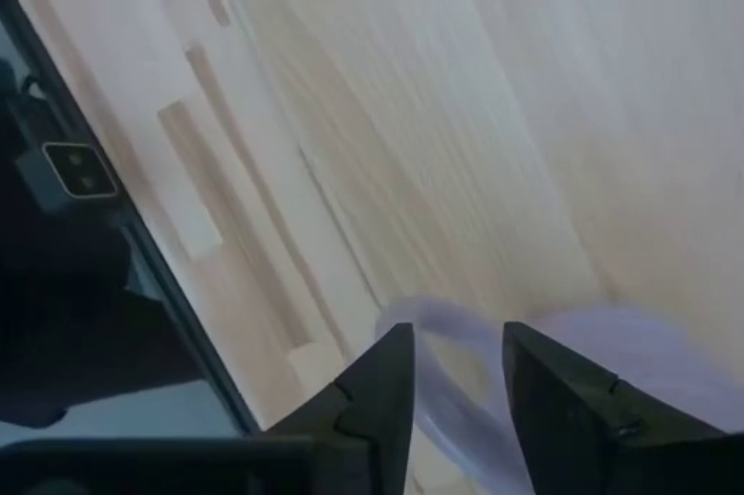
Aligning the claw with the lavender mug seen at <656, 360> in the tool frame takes 9.1 cm to the right and 5.2 cm down.
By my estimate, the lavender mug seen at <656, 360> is 19.3 cm from the camera.
